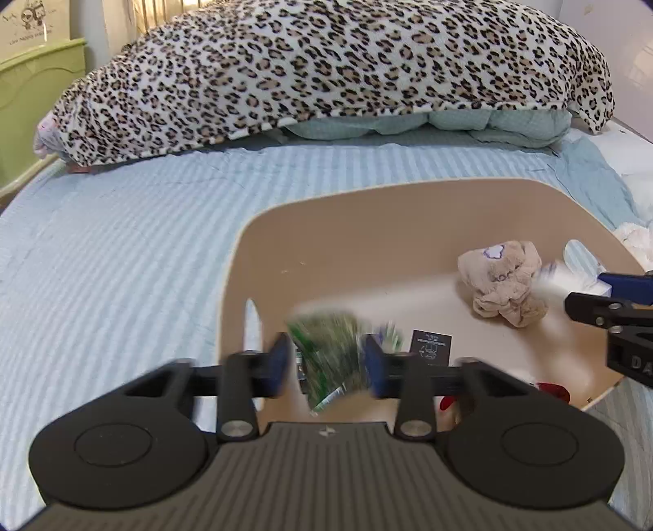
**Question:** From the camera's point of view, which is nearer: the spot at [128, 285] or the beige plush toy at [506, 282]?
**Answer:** Looking at the spot at [128, 285] and the beige plush toy at [506, 282], the camera sits closer to the beige plush toy at [506, 282].

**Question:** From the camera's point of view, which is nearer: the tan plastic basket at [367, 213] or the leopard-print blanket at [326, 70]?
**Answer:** Looking at the tan plastic basket at [367, 213] and the leopard-print blanket at [326, 70], the camera sits closer to the tan plastic basket.

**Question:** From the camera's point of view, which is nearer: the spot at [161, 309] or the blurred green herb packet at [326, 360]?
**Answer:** Looking at the spot at [161, 309] and the blurred green herb packet at [326, 360], the camera sits closer to the blurred green herb packet at [326, 360].

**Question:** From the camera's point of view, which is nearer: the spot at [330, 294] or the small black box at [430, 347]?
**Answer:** Looking at the spot at [330, 294] and the small black box at [430, 347], the camera sits closer to the small black box at [430, 347].

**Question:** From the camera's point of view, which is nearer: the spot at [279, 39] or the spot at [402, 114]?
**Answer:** Looking at the spot at [279, 39] and the spot at [402, 114], the camera sits closer to the spot at [279, 39].

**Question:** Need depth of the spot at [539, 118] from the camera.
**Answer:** Seen from the camera, the spot at [539, 118] lies at a depth of 48.4 cm.

